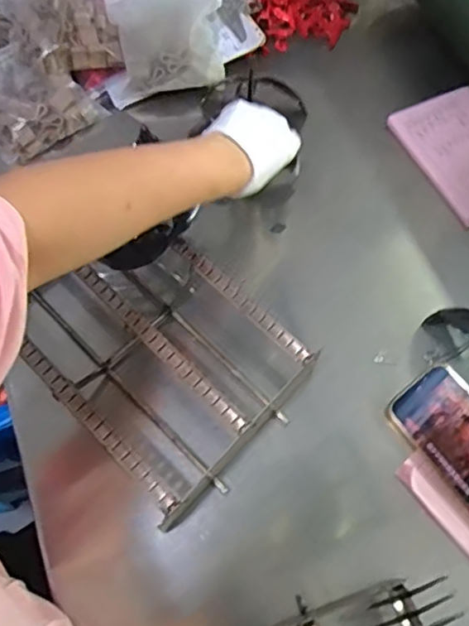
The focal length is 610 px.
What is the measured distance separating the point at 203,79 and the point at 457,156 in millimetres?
337

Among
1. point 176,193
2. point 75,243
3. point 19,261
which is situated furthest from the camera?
point 176,193

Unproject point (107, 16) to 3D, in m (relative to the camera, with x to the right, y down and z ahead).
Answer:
(-0.160, -0.375, 0.745)

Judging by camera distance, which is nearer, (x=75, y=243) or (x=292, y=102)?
(x=75, y=243)

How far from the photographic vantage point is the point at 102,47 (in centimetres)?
73.3

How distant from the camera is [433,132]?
2.436 feet

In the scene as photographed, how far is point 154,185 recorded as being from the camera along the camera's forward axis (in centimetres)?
46.5

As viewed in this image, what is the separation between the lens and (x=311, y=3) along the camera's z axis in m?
0.827

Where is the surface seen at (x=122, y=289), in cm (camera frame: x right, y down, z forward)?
(-13.7, -3.0, 74.9)

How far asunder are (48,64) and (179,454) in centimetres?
49.3

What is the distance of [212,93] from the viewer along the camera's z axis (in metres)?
0.764

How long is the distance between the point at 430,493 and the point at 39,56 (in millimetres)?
658

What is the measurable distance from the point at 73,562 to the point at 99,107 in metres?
0.546

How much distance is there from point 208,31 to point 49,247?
470 mm

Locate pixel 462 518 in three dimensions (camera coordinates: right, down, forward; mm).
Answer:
(209, 187, 562)

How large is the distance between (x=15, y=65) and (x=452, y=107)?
0.557m

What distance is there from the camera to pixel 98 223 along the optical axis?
17.07 inches

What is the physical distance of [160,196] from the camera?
18.69 inches

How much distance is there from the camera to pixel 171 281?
28.98 inches

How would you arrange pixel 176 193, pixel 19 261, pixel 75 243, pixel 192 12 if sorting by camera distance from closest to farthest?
1. pixel 19 261
2. pixel 75 243
3. pixel 176 193
4. pixel 192 12

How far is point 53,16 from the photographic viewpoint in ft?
2.411

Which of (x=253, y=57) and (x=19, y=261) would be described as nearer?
(x=19, y=261)

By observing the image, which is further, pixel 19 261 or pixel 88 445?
pixel 88 445
